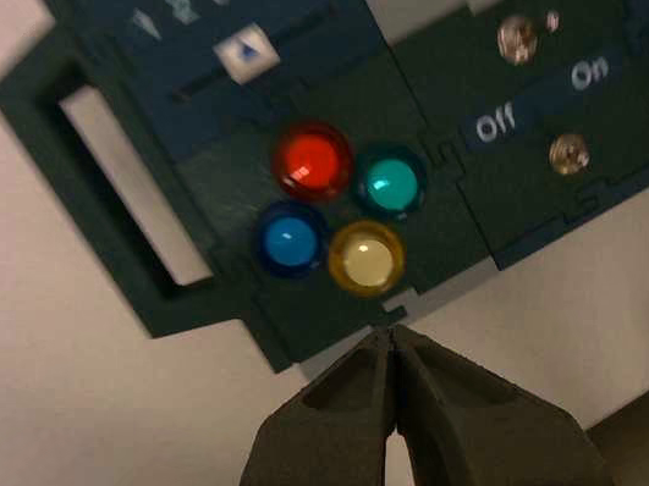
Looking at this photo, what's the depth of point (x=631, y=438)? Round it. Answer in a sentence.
That's 48 cm.
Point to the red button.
(x=312, y=161)
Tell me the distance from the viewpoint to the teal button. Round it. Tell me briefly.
Depth: 21 cm.
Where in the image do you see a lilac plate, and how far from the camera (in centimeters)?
I don't see the lilac plate anywhere in the frame.
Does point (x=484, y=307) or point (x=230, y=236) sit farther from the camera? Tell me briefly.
Looks like point (x=484, y=307).
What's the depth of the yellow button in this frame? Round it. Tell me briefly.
Roughly 22 cm from the viewpoint.
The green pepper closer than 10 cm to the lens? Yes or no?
This photo doesn't show any green pepper.
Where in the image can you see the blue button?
(x=290, y=239)
